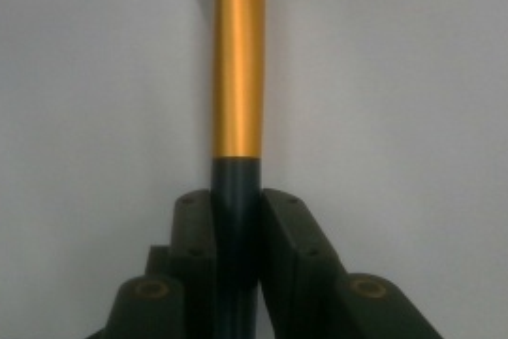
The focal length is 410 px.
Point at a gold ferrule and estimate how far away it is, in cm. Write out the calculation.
Position in the image: (241, 74)
Opposite edges: (216, 63), (265, 64)
Size in the image = sqrt((265 - 216)**2 + (64 - 63)**2) = 49 px
Actual size ~ 1.1 cm
Distance from the camera = focal length * actual size / size in the image = 410 * 1.1 / 49 = 9.2 cm
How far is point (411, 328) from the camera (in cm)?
5.6
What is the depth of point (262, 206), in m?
0.092
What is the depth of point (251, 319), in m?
0.090
